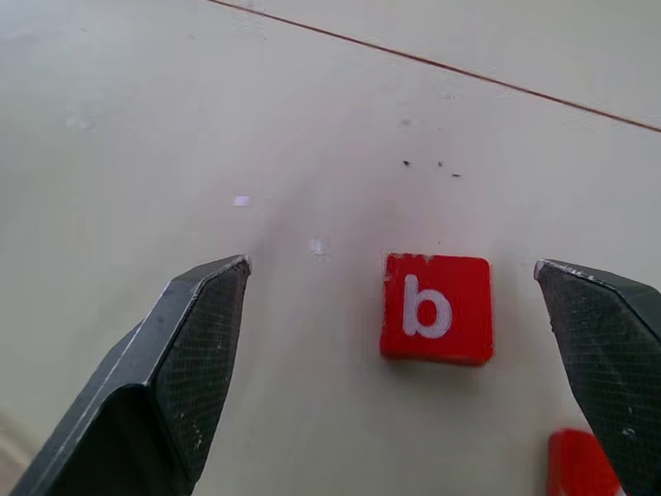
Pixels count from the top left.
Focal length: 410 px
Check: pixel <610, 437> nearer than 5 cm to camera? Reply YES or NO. NO
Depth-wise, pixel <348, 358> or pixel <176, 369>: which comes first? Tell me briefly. Going with pixel <176, 369>.
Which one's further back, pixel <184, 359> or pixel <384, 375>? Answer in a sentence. Pixel <384, 375> is the farther one.
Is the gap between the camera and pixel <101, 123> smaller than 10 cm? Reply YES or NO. NO
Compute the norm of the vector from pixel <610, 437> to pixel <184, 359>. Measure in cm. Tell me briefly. Close to 7.7 cm.
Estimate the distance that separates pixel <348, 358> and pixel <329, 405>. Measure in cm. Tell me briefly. Around 1.3 cm, point to point.
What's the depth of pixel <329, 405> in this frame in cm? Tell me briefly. Close to 10.1 cm.
